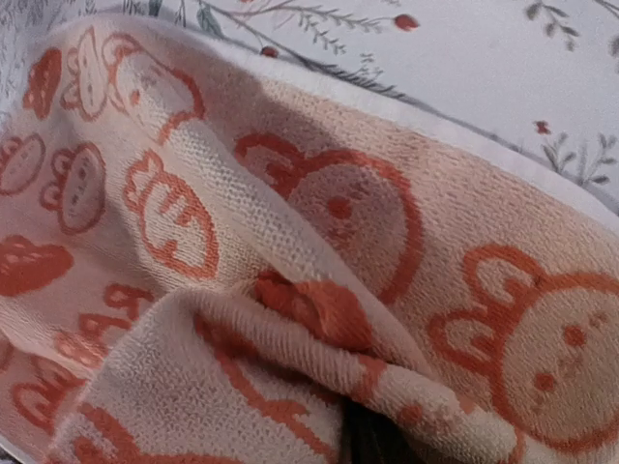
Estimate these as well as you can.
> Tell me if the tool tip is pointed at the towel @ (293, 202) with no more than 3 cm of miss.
no
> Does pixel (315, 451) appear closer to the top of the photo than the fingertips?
no
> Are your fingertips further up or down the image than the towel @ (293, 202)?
down
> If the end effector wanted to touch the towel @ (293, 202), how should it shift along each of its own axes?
left 0.6 cm, up 5.4 cm, forward 2.8 cm
